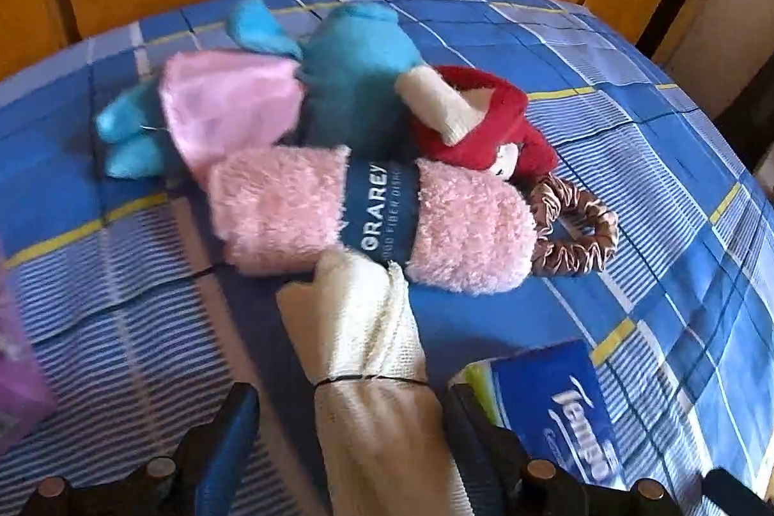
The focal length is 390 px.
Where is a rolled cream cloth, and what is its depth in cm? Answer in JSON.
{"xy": [376, 390], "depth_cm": 11.3}
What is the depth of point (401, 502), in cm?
10.2
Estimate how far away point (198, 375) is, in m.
0.13
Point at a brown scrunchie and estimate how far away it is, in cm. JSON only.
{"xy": [577, 237], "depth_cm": 16.9}
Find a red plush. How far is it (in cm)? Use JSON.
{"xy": [481, 128], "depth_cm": 13.3}
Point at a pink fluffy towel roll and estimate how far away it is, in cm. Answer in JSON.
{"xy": [372, 218], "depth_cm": 13.3}
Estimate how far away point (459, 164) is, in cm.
14.6
